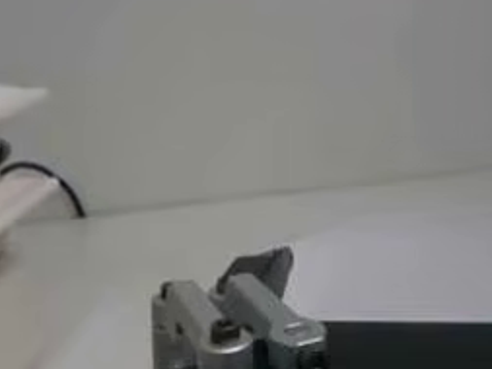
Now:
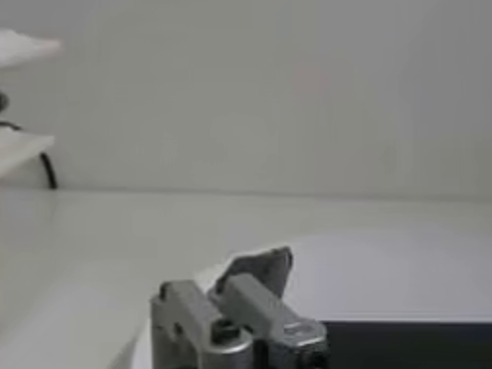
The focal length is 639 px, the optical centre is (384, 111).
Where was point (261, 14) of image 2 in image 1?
[251, 18]
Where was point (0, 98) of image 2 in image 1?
[2, 148]
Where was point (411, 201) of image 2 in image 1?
[426, 178]
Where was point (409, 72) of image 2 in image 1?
[405, 53]
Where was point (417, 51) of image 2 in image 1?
[409, 31]
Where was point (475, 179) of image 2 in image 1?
[487, 148]
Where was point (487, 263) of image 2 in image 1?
out of view
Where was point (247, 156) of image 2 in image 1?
[260, 158]
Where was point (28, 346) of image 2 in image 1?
out of view
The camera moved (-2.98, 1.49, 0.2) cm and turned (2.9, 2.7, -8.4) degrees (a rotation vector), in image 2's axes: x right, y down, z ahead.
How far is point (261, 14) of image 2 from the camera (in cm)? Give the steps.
In image 1: (251, 18)
Lens distortion: small
Without the rotation = (251, 18) rotated by (-2.9, -2.7, 8.4) degrees = (233, 29)
Disparity in x = 233 - 261 = -28 px
Pixels from centre = 233 - 384 = -151 px
Depth = (focal length * move right - pixels from centre * move ahead) / disparity = (639 * (-2.98) - (-151) * 0.2) / (-28) = (-1904.22 - (-30.2)) / (-28) = -1874.02 / (-28) = 66.9 cm
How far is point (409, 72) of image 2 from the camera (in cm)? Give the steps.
In image 1: (405, 53)
Lens distortion: small
Without the rotation = (405, 53) rotated by (-2.9, -2.7, 8.4) degrees = (381, 87)
Disparity in x = 381 - 409 = -28 px
Pixels from centre = 381 - 384 = -3 px
Depth = (focal length * move right - pixels from centre * move ahead) / disparity = (639 * (-2.98) - (-3) * 0.2) / (-28) = (-1904.22 - (-0.6)) / (-28) = -1903.62 / (-28) = 68.0 cm
